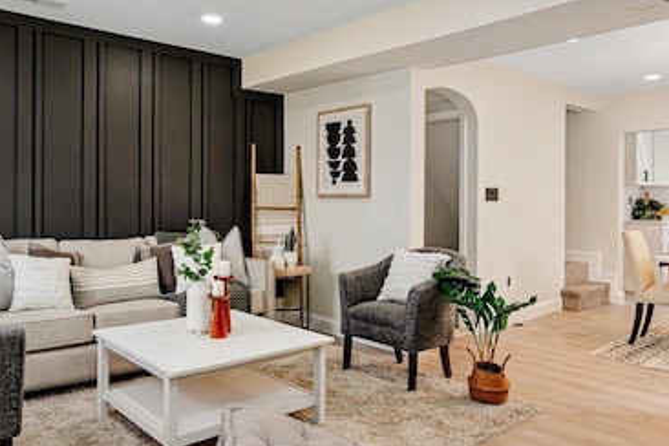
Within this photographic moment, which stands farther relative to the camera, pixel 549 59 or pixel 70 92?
pixel 549 59

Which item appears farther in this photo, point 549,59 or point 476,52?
point 549,59

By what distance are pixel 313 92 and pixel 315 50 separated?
0.86 metres

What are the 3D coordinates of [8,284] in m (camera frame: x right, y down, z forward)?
(-2.04, 0.38, 3.42)

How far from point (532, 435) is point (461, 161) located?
9.90 feet

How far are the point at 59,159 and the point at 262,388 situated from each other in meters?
2.50

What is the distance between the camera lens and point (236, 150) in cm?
539

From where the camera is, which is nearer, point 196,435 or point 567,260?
point 196,435

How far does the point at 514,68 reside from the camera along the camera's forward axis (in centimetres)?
576

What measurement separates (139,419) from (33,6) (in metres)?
2.96

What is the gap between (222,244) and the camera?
15.4 ft

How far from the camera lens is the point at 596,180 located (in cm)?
751

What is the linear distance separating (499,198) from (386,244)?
148cm

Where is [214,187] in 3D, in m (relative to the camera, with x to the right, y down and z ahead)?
(-1.13, -0.33, 5.24)

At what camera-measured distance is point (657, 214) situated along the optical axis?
8063mm

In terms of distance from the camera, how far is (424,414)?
325 cm

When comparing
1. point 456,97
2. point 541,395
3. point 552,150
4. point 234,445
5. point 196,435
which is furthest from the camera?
point 552,150

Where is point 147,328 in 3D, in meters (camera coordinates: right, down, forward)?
(-1.07, 0.60, 3.17)

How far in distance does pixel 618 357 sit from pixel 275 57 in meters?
3.71

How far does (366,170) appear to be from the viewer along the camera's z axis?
4.96 m

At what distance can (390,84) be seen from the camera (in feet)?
15.6

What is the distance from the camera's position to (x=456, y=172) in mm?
6841

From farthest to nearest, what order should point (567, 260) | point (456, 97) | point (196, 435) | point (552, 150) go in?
point (567, 260) → point (552, 150) → point (456, 97) → point (196, 435)
